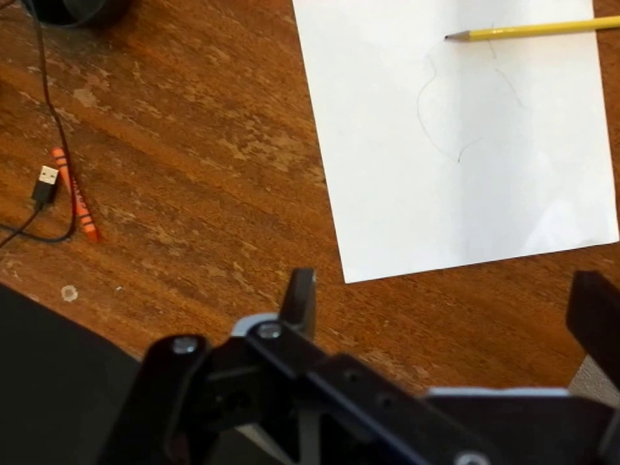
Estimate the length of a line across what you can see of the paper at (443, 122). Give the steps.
Physical size ≈ 21.7 cm
Edge pixels: (319, 142), (603, 98)
Size in the image = √((603 - 319)² + (142 - 98)²) = 287 px
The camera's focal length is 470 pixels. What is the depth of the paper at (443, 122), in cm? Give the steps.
Distance from the camera = focal length · physical size / size in the image = 470 · 21.7 / 287 = 35.5 cm
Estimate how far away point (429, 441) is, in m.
0.072
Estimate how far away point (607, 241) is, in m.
0.367
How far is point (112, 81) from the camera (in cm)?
39.0
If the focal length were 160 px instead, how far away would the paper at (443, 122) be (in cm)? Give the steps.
Distance from the camera = focal length · physical size / size in the image = 160 · 21.7 / 287 = 12.1 cm
